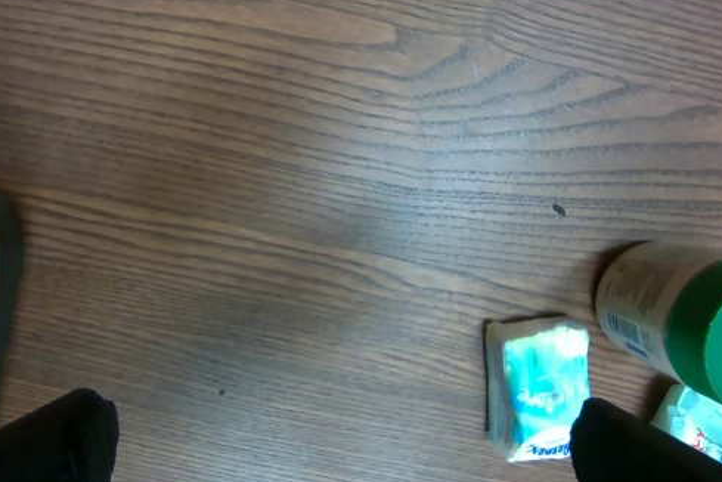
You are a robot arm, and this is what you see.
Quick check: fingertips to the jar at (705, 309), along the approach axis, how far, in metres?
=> It's 0.097 m.
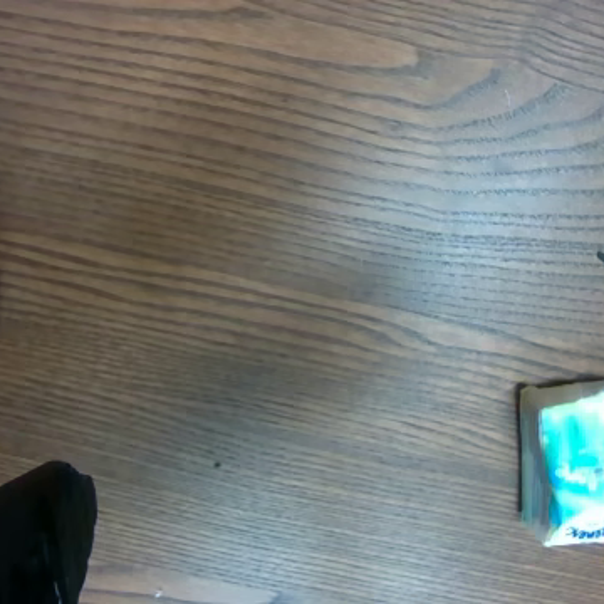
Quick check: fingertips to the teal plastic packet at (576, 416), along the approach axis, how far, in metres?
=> It's 0.131 m.
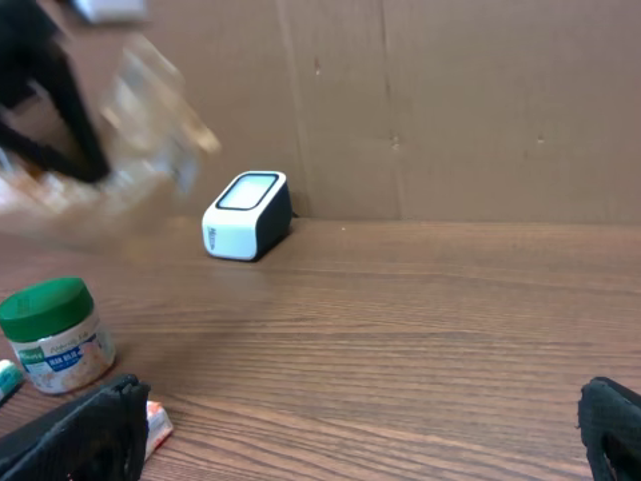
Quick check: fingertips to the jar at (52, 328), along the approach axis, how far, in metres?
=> It's 0.217 m.
